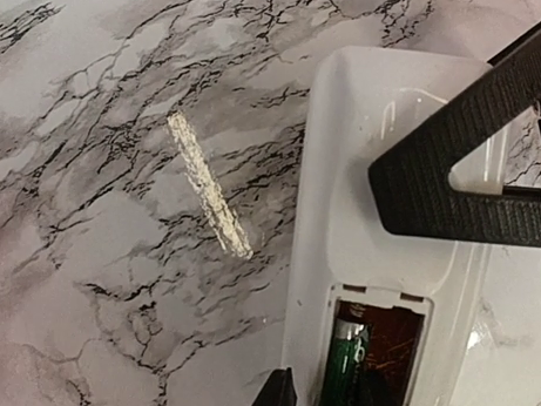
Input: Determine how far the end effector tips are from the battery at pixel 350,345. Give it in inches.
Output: around 0.6 in
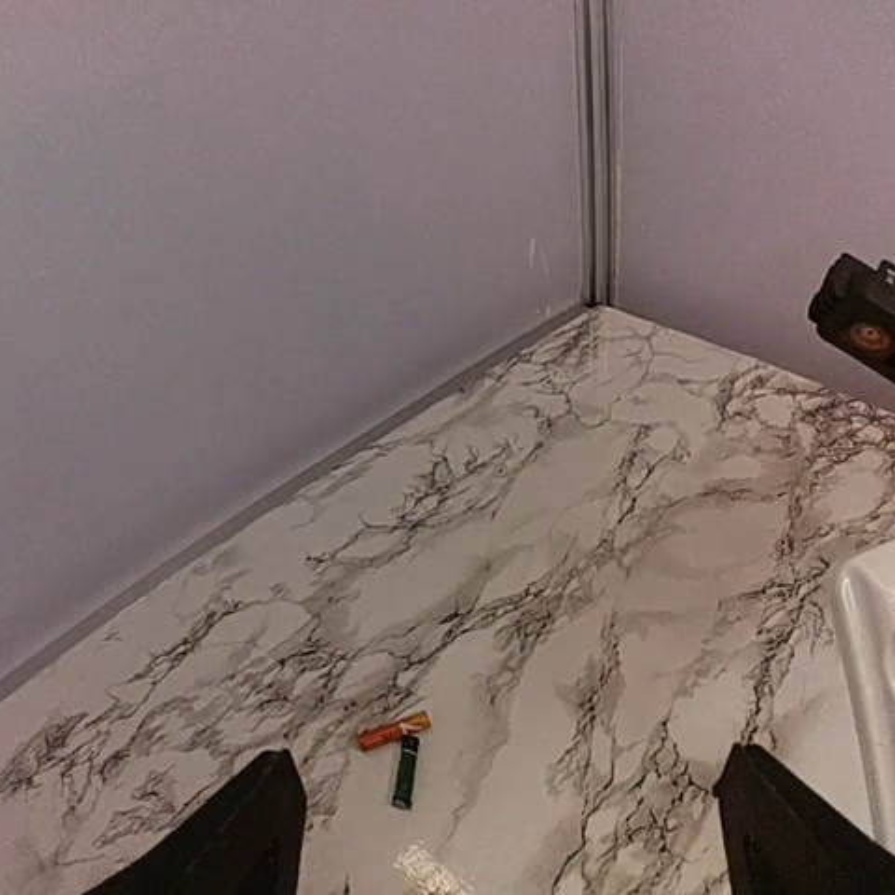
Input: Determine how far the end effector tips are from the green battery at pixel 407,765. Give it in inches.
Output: around 10.2 in
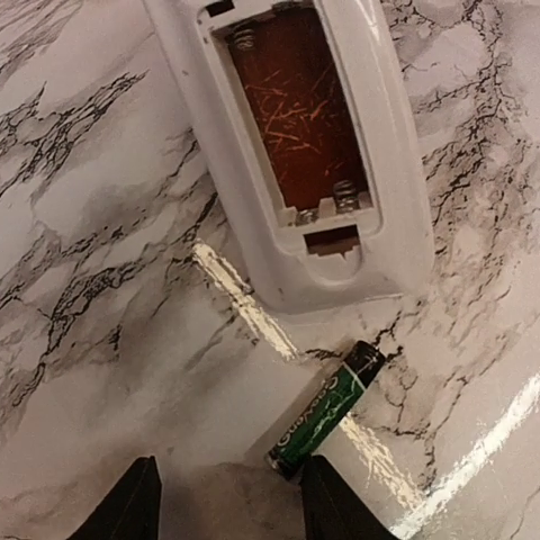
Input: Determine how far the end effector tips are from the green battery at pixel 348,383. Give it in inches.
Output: around 1.6 in
